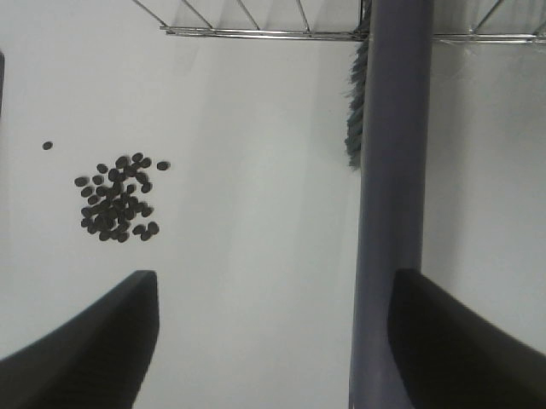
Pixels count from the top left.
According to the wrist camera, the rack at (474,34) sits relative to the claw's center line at 6.6 cm up.
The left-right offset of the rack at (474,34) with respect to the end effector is 14.1 cm to the right.
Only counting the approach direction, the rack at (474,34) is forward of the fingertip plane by 20.8 cm.
